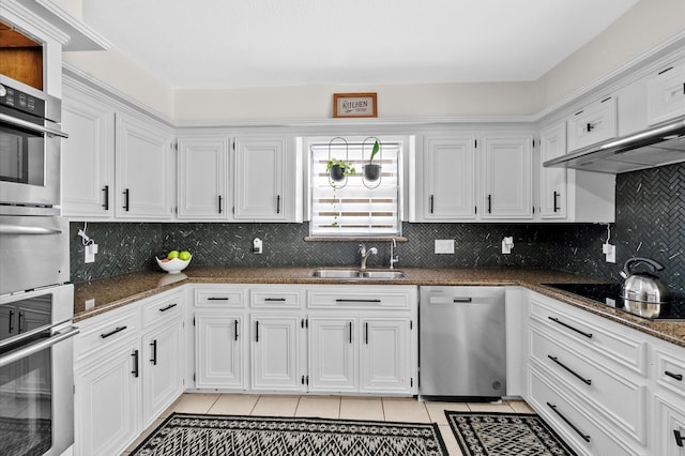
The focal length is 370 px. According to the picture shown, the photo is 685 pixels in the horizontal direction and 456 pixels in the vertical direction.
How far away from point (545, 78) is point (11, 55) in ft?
11.1

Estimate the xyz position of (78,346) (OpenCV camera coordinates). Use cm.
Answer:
(-122, 55, 169)

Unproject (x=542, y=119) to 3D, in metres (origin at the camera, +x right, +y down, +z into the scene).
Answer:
(1.56, -0.85, 2.86)

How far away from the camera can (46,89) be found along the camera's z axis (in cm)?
141

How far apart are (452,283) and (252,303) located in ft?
4.81

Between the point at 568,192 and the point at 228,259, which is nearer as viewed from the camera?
the point at 568,192

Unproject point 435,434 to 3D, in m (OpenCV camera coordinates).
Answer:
(0.57, 1.28, 2.28)

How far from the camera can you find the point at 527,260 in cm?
328

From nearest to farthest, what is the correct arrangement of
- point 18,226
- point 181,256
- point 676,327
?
point 18,226 → point 676,327 → point 181,256

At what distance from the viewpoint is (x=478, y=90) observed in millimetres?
3129

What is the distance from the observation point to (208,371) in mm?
2752

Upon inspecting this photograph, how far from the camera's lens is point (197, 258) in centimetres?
339

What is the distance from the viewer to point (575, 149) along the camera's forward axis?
2.49 metres

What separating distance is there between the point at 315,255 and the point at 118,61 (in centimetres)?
209

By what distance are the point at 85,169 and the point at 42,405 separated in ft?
4.34

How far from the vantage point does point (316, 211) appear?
3402mm

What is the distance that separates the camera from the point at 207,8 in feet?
6.85

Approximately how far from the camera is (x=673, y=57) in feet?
5.69

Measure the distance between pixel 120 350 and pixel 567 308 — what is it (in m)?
2.52

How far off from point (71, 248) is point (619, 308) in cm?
319

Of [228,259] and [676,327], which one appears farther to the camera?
[228,259]

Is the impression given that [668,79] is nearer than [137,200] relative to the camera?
Yes

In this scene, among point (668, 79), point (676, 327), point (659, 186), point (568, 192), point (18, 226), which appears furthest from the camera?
point (568, 192)
